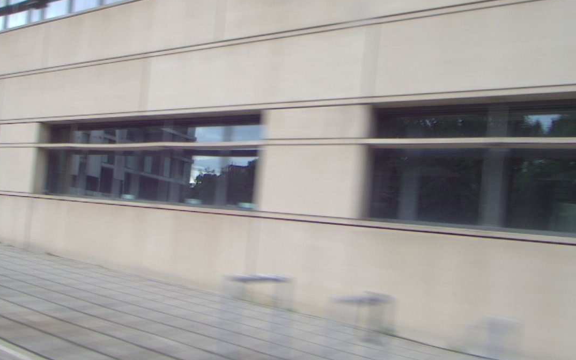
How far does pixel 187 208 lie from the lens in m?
9.87

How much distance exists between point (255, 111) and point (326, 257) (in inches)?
112

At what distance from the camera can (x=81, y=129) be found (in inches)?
486

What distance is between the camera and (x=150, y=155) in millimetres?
11614

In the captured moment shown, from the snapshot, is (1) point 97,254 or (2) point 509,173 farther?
(1) point 97,254

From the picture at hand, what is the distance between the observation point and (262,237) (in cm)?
899

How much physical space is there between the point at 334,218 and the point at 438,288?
181cm

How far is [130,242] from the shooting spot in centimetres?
1053

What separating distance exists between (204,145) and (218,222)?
1446 mm

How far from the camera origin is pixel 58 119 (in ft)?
39.9

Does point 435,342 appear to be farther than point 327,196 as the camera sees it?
No

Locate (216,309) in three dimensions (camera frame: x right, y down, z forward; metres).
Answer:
(-1.08, 1.89, 7.88)

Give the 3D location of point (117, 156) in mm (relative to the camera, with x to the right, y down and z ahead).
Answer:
(-4044, -559, 12208)

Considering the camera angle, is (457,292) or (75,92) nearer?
(457,292)

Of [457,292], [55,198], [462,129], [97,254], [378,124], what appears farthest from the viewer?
[55,198]

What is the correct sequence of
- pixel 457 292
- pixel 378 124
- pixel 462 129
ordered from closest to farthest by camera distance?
pixel 457 292
pixel 462 129
pixel 378 124

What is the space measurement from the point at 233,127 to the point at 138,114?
2.13 m

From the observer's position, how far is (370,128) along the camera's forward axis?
8563mm

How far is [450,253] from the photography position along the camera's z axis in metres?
7.52

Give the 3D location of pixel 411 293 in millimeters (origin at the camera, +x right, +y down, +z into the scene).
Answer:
(1731, 1554, 7706)

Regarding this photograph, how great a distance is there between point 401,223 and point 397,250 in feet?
2.41

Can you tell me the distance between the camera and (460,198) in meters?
8.16

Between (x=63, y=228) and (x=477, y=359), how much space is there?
897cm
